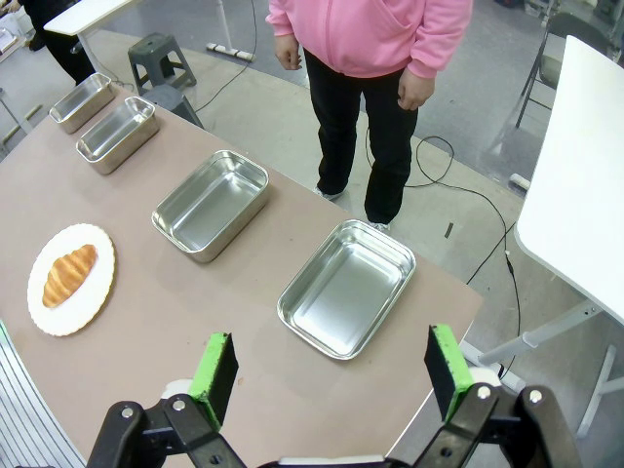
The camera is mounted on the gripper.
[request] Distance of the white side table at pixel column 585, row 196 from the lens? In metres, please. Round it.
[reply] roughly 0.59 metres
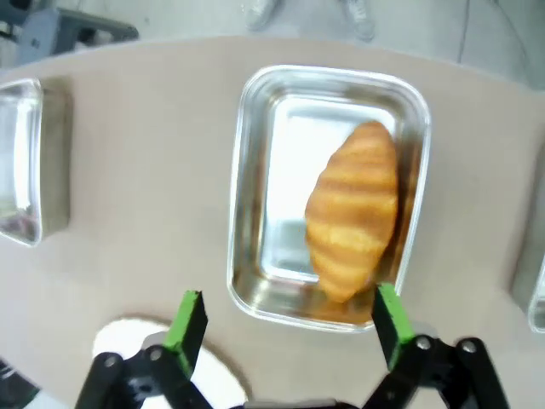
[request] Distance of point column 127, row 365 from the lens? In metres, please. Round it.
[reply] roughly 0.09 metres
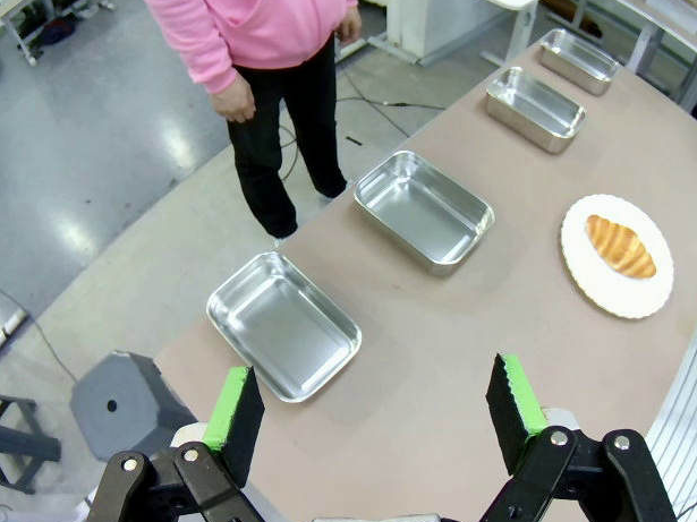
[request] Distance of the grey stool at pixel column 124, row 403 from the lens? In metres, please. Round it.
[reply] roughly 0.93 metres
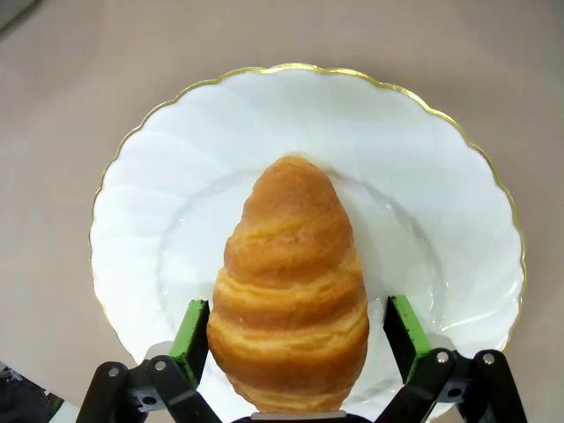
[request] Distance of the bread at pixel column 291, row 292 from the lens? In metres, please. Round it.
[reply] roughly 0.11 metres
